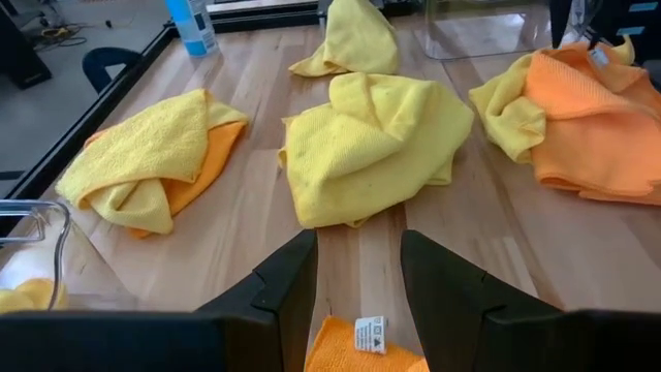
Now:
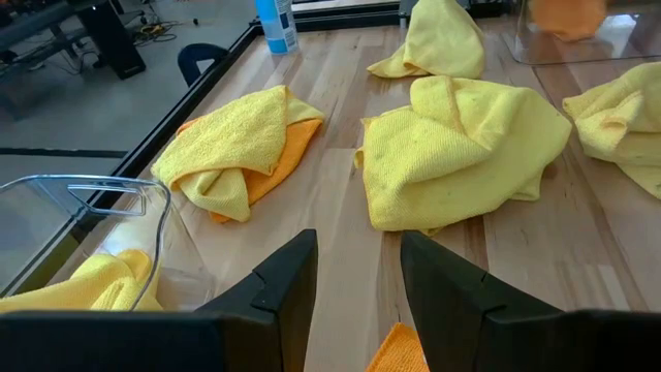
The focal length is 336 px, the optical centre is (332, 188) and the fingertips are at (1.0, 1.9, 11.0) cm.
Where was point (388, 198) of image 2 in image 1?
[312, 195]
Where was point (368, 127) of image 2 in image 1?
[289, 126]
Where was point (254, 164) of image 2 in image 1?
[174, 173]
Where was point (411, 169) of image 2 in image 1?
[331, 165]
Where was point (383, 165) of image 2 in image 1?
[305, 163]
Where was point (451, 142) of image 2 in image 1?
[367, 135]
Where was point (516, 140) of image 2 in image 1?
[426, 129]
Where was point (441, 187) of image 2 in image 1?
[362, 179]
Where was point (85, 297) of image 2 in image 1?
out of view
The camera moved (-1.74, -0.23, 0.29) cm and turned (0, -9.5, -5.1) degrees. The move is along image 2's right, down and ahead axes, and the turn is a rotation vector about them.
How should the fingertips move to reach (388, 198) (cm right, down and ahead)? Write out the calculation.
Match in image 1: (312, 195)
Lens distortion: small
Without the rotation = (312, 195) rotated by (0, 9.5, 5.1) degrees = (367, 196)
Shift in x = 367 - 388 = -21 px
Pixels from centre = 367 - 332 = 35 px
Depth = (focal length × move right - pixels from centre × move ahead) / shift = (336 × (-1.74) - 35 × 0.29) / (-21) = (-584.64 - 10.15) / (-21) = -594.79 / (-21) = 28.3 cm
Right of the camera = (x - centre x) × depth / focal length = (388 - 332) × 28.3 / 336 = 4.7 cm
Down from the camera = (y - centre y) × depth / focal length = (198 - 188) × 28.3 / 336 = 0.8 cm
From the fingertips = (right, down, depth) - fingertips = (4.7, 0.8, 28.3) - (1.0, 1.9, 11.0) = (3.7, -1.1, 17.3) cm
If I closed now, would that point be between the fingertips? no
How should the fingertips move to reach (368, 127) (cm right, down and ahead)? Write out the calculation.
Match in image 1: (289, 126)
Lens distortion: small
Without the rotation = (289, 126) rotated by (0, 9.5, 5.1) degrees = (351, 125)
Shift in x = 351 - 368 = -17 px
Pixels from centre = 351 - 332 = 19 px
Depth = (focal length × move right - pixels from centre × move ahead) / shift = (336 × (-1.74) - 19 × 0.29) / (-17) = (-584.64 - 5.51) / (-17) = -590.15 / (-17) = 34.7 cm
Right of the camera = (x - centre x) × depth / focal length = (368 - 332) × 34.7 / 336 = 3.7 cm
Down from the camera = (y - centre y) × depth / focal length = (127 - 188) × 34.7 / 336 = -6.3 cm
From the fingertips = (right, down, depth) - fingertips = (3.7, -6.3, 34.7) - (1.0, 1.9, 11.0) = (2.7, -8.2, 23.7) cm
If I closed now, would that point be between the fingertips? no
